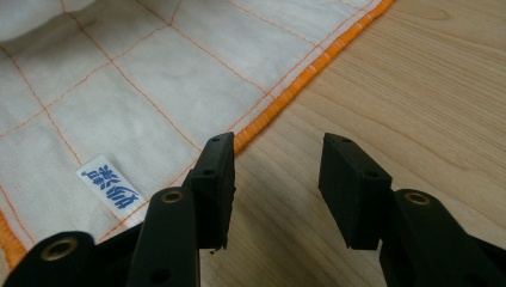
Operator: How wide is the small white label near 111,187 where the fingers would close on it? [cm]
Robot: Probably around 1.4 cm.
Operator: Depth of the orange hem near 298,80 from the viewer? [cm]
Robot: The orange hem near 298,80 sits about 14.5 cm away.
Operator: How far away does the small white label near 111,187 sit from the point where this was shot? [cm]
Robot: 12.3 cm from the camera.
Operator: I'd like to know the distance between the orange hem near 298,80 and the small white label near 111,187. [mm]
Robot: 111 mm or so.
